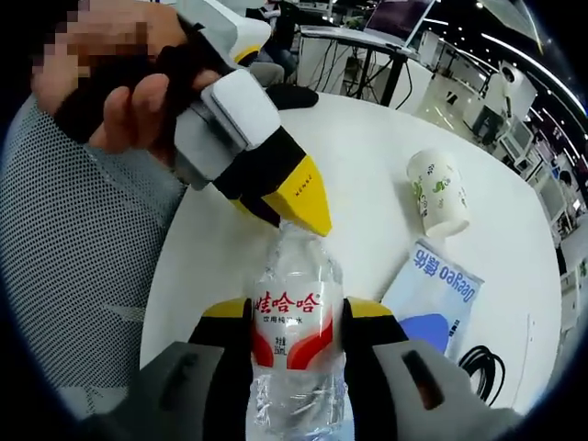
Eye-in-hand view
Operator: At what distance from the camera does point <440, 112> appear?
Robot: roughly 233.8 centimetres
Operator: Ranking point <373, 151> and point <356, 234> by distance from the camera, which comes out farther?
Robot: point <373, 151>
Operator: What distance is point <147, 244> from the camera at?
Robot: roughly 16.3 centimetres
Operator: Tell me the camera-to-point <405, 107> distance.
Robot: roughly 146.0 centimetres
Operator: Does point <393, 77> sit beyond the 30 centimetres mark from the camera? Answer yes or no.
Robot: yes
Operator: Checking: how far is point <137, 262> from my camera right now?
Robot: roughly 14.6 centimetres
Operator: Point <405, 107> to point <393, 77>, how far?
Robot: roughly 135.0 centimetres
